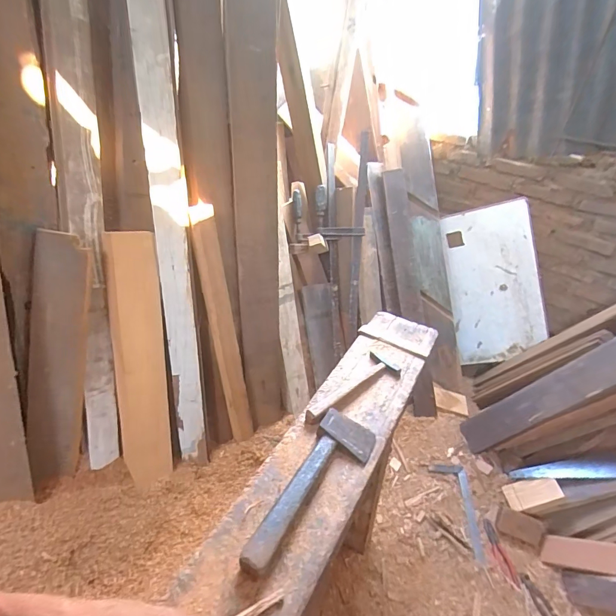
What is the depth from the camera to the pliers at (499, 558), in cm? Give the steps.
Edges: (483, 519), (519, 590)
Real size parallel to the image plane ≈ 24.7 cm
Size in the image = √((519 − 483)² + (590 − 519)²) = 80 px
Focal length ≈ 390 px
Distance from the camera = focal length × real size ÷ size in the image = 390 × 24.7 ÷ 80 = 120.4 cm
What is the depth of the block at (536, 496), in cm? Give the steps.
Edges: (507, 502), (560, 486)
Real size parallel to the image plane ≈ 18.4 cm
Size in the image = √((560 − 507)² + (502 − 486)²) = 55 px
Distance from the camera = focal length × real size ÷ size in the image = 390 × 18.4 ÷ 55 = 130.5 cm
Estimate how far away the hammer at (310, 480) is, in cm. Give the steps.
Edges: (354, 420), (259, 576)
Real size parallel to the image plane ≈ 32.0 cm
Size in the image = √((354 − 259)² + (576 − 420)²) = 183 px
Distance from the camera = focal length × real size ÷ size in the image = 390 × 32.0 ÷ 183 = 68.2 cm
